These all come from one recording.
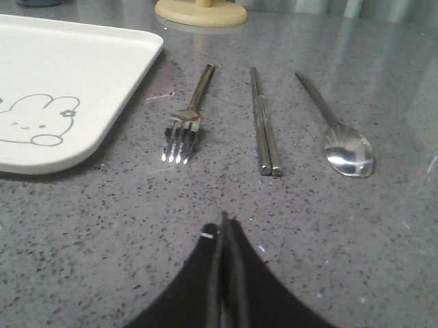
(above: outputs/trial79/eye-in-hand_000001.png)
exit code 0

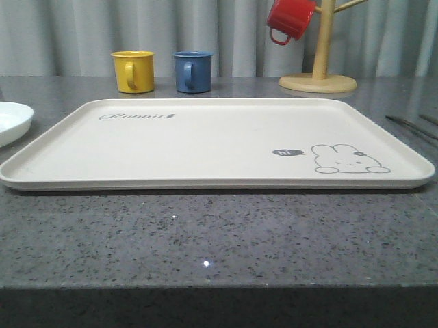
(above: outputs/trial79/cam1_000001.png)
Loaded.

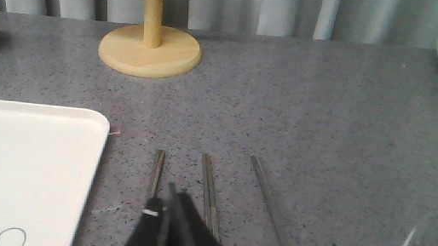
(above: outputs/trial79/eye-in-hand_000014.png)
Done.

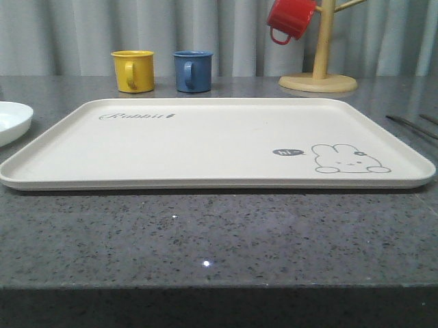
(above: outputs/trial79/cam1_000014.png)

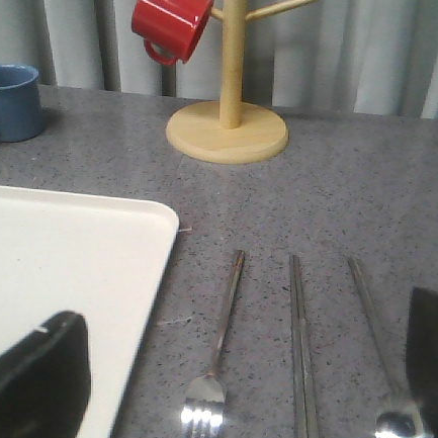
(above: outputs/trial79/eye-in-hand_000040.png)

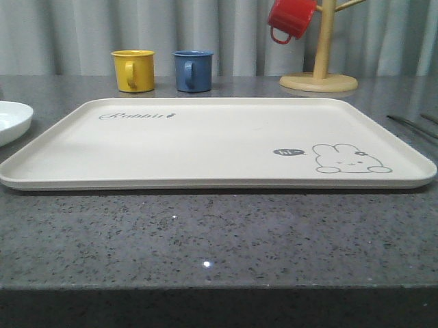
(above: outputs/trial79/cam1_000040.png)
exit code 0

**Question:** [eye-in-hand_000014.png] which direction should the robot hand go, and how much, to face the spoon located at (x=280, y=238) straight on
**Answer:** The move is 9.4 cm to the right and 14.9 cm down.

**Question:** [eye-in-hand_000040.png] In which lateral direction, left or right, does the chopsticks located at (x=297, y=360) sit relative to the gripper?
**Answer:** Hmm, right.

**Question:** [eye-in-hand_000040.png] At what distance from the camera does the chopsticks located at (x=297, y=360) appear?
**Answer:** Maybe 33.9 cm.

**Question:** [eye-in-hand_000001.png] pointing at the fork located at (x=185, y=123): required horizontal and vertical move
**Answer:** Roughly 2.5 cm to the left and 1.1 cm up.

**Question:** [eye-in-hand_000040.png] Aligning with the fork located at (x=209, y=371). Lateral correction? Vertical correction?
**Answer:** The offset is 2.5 cm to the left and 14.8 cm down.

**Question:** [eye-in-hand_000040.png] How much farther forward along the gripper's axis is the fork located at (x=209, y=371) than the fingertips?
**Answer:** Something like 17.4 cm.

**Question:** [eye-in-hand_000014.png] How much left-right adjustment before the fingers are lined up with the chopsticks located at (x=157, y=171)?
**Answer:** 0.9 cm to the left to line up with the chopsticks located at (x=157, y=171).

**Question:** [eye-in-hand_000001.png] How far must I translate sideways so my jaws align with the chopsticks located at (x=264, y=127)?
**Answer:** Roughly 3.3 cm to the right for the chopsticks located at (x=264, y=127).

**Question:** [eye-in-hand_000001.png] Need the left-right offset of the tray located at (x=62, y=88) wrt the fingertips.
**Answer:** Around 13.7 cm to the left.

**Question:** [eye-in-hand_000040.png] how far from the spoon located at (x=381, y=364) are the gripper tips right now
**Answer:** It's 25.7 cm.

